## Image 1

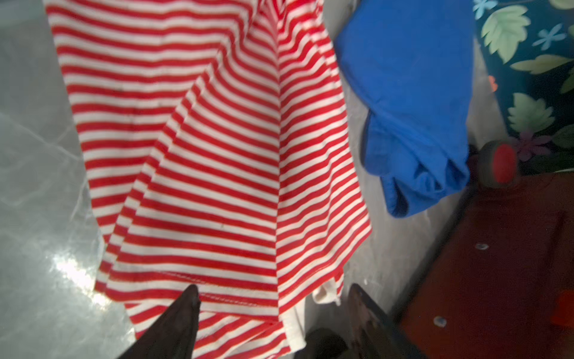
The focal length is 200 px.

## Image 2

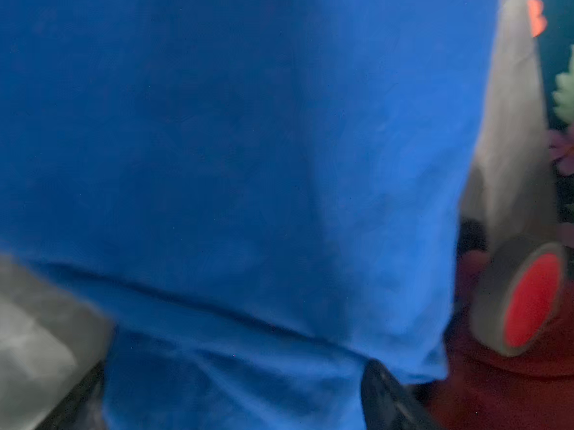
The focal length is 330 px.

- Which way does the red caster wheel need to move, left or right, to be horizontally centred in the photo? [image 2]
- left
